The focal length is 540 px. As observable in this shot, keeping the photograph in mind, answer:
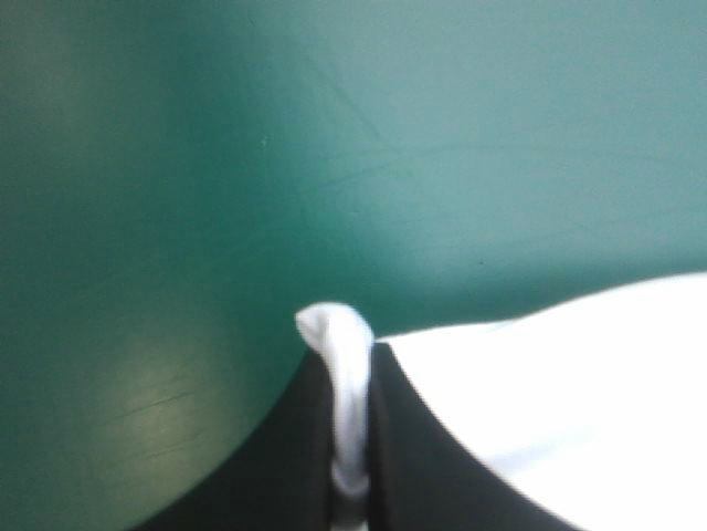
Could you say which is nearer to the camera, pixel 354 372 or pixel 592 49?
pixel 354 372

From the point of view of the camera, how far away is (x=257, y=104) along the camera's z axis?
0.224 m

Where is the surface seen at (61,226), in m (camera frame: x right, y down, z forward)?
(-0.120, -0.005, 0.230)

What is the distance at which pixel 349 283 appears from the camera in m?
0.222

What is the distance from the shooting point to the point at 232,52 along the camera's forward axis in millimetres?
224

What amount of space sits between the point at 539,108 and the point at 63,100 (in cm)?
19.5

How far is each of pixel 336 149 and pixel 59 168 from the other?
116 millimetres

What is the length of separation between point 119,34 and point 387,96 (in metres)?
0.113

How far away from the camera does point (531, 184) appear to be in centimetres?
21.8

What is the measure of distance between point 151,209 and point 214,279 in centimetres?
3.9

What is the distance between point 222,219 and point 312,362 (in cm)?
13.3

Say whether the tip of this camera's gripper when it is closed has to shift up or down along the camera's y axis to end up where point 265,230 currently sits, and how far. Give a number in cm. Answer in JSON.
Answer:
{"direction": "up", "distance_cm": 3.5}

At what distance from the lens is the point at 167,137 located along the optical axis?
0.744ft

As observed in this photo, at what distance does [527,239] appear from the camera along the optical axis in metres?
0.217

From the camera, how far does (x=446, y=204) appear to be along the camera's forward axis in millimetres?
220

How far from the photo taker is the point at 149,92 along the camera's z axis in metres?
0.227

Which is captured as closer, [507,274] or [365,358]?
[365,358]

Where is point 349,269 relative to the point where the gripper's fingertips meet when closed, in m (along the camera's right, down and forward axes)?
(-0.001, -0.019, 0.102)

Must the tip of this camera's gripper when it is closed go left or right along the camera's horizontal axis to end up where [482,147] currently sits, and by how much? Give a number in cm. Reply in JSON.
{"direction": "right", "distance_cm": 5.2}

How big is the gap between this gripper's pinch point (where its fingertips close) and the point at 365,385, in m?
0.022

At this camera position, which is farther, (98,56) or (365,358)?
(98,56)

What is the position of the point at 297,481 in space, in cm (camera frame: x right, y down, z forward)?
(-0.6, 3.0, 6.8)

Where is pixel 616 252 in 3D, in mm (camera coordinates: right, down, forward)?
(104, 6, 215)

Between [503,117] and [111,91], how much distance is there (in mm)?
161

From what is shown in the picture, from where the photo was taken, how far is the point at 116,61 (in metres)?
0.228
